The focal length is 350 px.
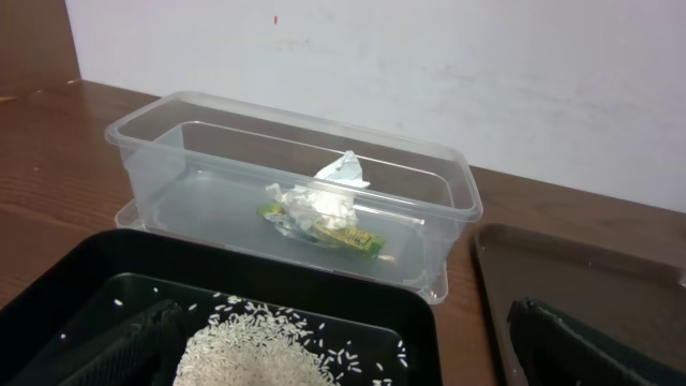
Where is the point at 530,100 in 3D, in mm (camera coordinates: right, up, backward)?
(294, 149, -552)

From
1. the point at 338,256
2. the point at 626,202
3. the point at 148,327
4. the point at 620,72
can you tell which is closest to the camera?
the point at 148,327

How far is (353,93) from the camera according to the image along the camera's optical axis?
22.96 inches

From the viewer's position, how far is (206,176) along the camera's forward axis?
0.28 meters

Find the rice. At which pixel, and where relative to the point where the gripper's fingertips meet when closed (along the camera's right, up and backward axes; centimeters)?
(258, 354), offset (-6.1, -8.2, -15.4)

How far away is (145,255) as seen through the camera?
0.923 feet

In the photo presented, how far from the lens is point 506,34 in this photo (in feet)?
1.68

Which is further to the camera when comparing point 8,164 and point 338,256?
point 8,164

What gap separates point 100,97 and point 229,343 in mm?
541

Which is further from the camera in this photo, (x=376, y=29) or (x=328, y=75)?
(x=328, y=75)

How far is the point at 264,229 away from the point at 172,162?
0.09 m

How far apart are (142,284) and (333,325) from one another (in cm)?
16.0

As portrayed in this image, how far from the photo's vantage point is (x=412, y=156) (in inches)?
15.21

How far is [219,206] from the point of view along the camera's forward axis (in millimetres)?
301

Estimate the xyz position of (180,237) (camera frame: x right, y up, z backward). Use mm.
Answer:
(-158, -42, -333)

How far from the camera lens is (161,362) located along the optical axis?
89mm

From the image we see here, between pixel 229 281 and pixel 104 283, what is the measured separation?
3.82 inches

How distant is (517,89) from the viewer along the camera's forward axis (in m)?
0.55
